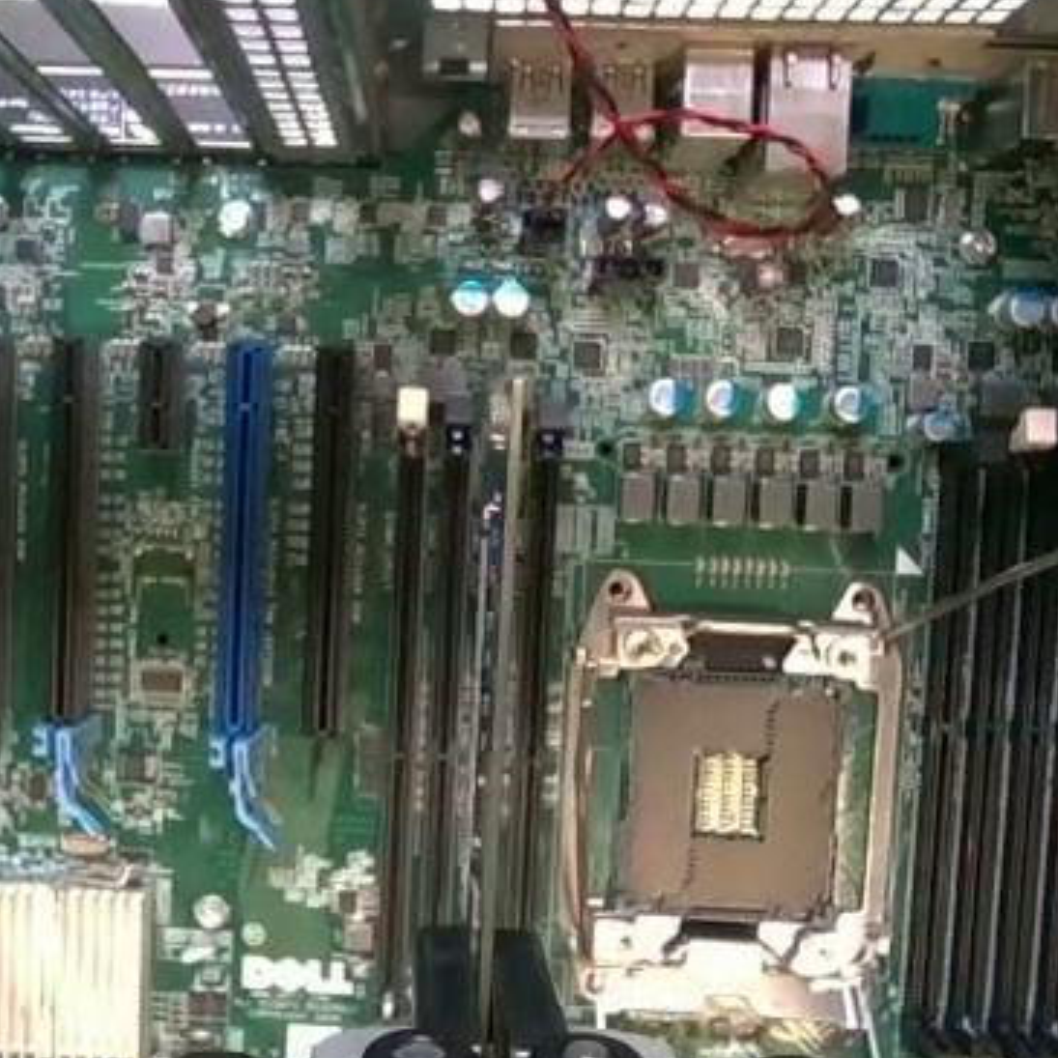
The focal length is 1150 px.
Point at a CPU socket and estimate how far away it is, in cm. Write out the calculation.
Pixel: (729, 795)
Edge pixels: (717, 1013), (738, 619)
Apparent size = √((738 - 717)² + (1013 - 619)²) = 395 px
Real size ≈ 9.1 cm
Distance from the camera = focal length · real size / apparent size = 1150 · 9.1 / 395 = 26.5 cm
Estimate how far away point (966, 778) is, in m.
0.27
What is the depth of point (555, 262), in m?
0.27
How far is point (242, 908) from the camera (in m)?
0.28
